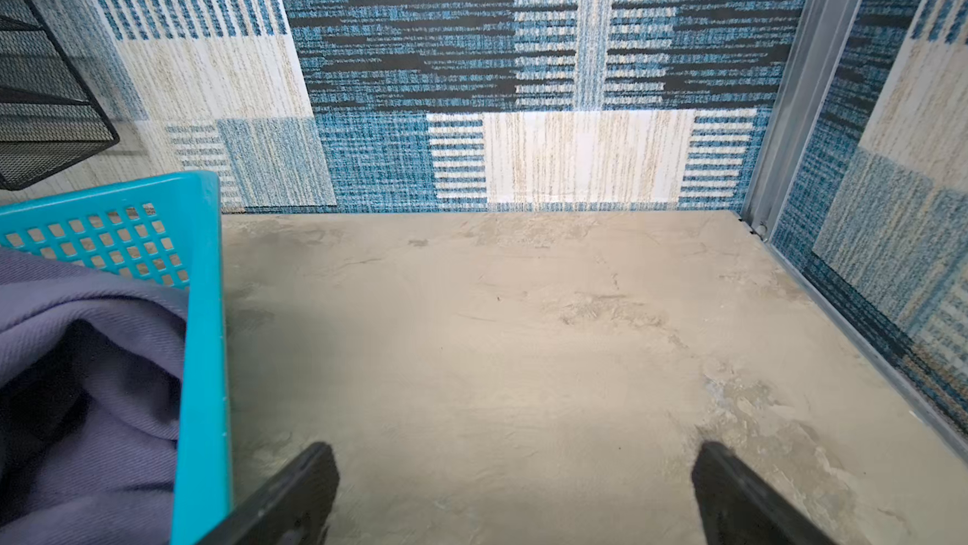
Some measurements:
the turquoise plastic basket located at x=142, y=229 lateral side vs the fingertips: left
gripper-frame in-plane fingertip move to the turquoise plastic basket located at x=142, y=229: 319 mm to the left, then 33 mm down
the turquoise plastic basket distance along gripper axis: 226 mm
